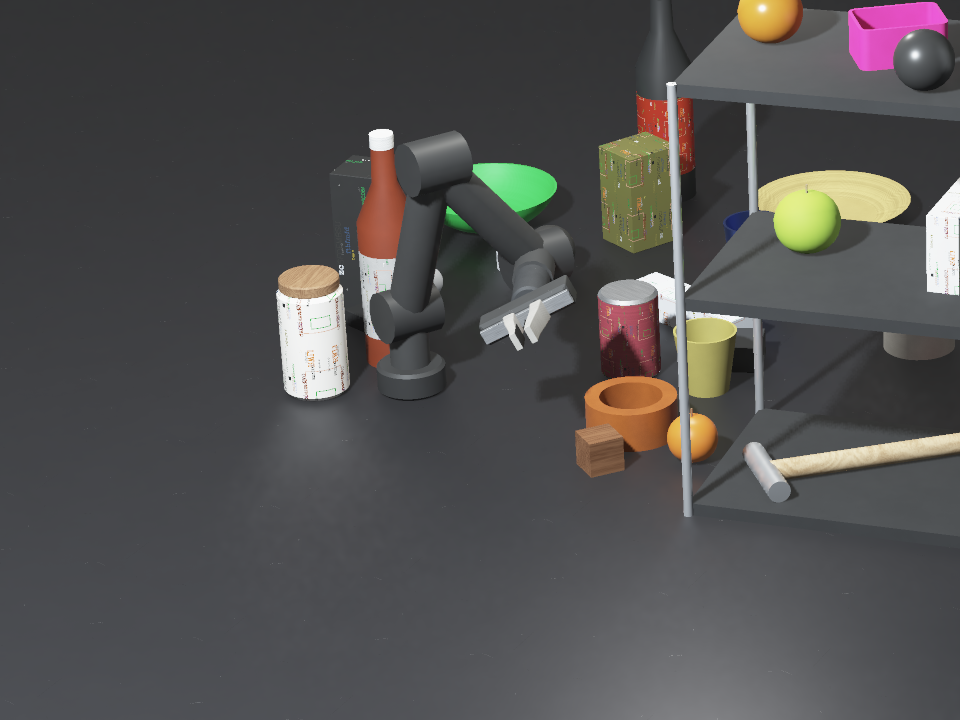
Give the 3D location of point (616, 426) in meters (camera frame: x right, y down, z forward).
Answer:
(0.161, 0.079, 4.821)

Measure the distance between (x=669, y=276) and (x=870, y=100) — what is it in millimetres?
961

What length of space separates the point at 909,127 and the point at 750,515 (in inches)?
49.05

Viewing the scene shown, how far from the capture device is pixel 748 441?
4.804 metres

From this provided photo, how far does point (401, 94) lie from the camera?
597.6 cm

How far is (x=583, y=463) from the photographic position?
15.707ft

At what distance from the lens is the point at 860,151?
5.668 meters

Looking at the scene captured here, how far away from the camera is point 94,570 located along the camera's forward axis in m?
4.627

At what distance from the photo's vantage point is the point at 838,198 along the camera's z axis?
18.060ft

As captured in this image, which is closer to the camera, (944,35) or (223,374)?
(944,35)

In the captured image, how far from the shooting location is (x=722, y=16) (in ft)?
20.362

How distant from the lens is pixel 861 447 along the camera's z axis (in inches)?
185.57

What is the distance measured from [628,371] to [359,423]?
338 millimetres

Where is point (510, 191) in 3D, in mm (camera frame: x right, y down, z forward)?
(42, -230, 5560)

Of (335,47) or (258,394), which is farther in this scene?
(335,47)

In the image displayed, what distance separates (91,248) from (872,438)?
123.8 cm

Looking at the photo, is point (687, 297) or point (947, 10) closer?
point (687, 297)
